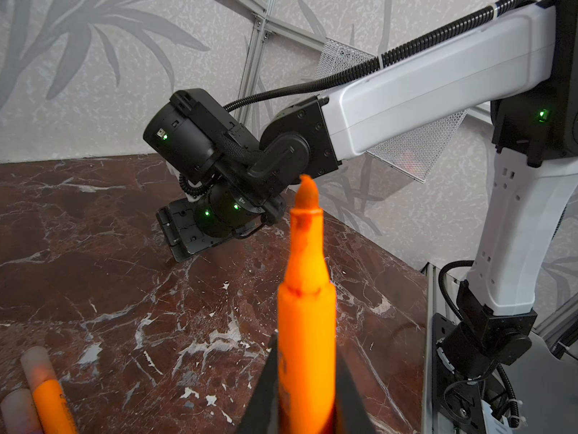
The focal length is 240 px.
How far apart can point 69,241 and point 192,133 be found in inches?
10.23

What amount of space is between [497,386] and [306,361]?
524 mm

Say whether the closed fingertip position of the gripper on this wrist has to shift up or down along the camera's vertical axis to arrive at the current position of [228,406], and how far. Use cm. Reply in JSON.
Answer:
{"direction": "down", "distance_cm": 12.9}

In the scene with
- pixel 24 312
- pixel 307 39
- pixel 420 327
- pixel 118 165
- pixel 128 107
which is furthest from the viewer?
pixel 307 39

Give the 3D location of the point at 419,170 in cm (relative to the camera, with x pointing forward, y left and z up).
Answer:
(51.6, -29.2, 9.6)

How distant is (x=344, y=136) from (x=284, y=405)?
0.191 metres

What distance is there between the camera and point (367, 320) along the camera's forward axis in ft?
1.347

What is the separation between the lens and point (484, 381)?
14.68 inches

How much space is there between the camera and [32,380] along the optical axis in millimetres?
220

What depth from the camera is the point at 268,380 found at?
0.240ft

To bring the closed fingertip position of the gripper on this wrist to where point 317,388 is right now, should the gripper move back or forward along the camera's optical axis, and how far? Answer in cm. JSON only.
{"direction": "back", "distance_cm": 3.5}

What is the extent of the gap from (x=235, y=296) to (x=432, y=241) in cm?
55.6

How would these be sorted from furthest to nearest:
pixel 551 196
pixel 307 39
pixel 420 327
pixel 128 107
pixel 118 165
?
pixel 307 39 > pixel 128 107 > pixel 118 165 > pixel 420 327 > pixel 551 196

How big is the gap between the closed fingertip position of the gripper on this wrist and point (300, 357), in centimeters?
4.1

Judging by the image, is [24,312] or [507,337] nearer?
[24,312]

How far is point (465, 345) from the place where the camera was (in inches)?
13.69

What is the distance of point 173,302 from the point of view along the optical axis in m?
0.325

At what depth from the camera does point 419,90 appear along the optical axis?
0.637ft

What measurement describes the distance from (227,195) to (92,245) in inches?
9.47

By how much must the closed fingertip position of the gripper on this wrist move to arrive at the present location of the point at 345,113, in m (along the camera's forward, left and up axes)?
(0.109, -0.042, 0.133)

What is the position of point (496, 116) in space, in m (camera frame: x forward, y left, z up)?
(0.245, -0.225, 0.101)

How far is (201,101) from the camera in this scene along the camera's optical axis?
0.223m

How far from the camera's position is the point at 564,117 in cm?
17.9

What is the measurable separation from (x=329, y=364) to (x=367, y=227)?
71.1 cm

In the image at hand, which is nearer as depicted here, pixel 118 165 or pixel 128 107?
pixel 118 165

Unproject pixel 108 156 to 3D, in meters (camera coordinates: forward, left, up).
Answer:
(0.543, 0.376, 0.119)

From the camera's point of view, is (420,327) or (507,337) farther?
(420,327)
